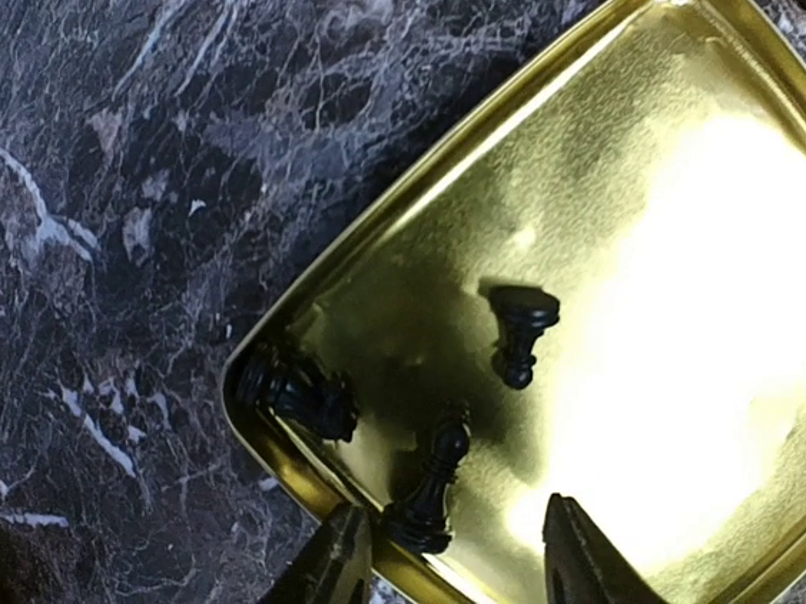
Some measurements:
The horizontal offset in the image from the tool tip to the small pawn at (526, 311) is 1.6 centimeters right.
In the gripper's forward direction, the gap from the tips to the small pawn at (526, 311) measures 3.6 centimeters.
The left/right gap between the gripper fingers and the gold tray at (666, 175) measures 5.4 centimeters right.
